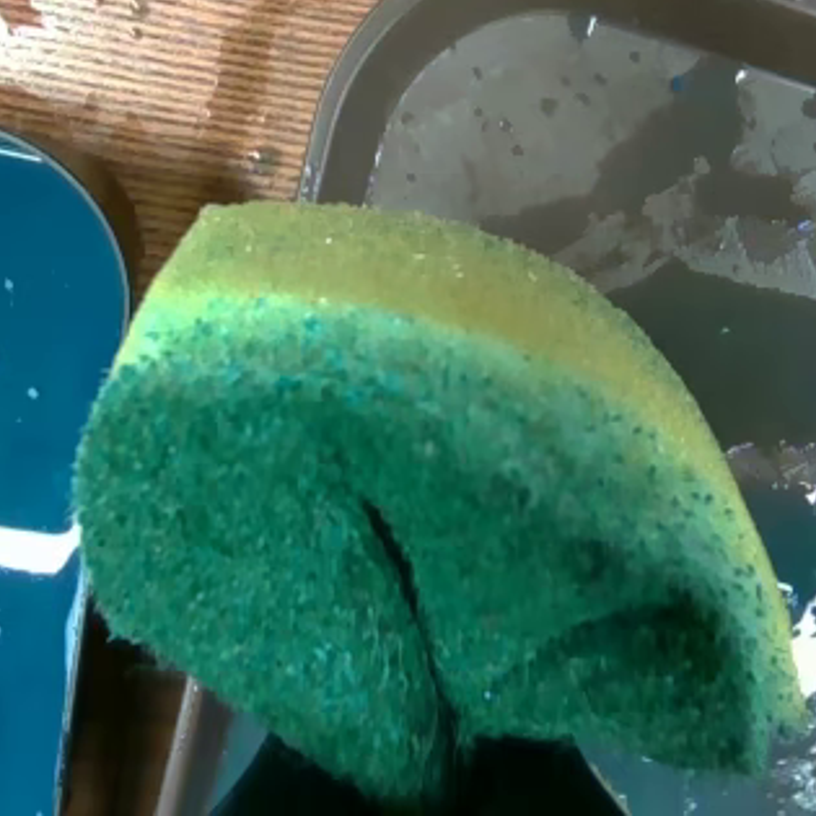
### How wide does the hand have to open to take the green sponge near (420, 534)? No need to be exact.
5 centimetres

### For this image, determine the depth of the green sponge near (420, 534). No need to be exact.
7 centimetres

